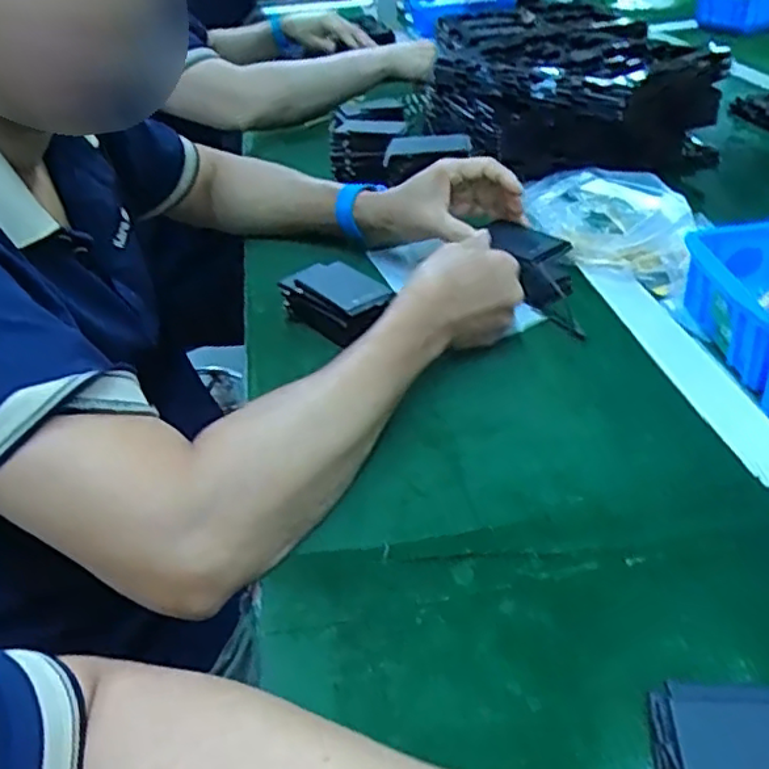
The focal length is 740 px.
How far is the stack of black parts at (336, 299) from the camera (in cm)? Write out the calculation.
Edge pixels: (280, 280), (366, 331)
Actual size ≈ 8.0 cm
Size in pixels = √((366 - 280)² + (331 - 280)²) = 100 px
Depth = focal length × actual size / size in pixels = 740 × 8.0 / 100 = 59.2 cm
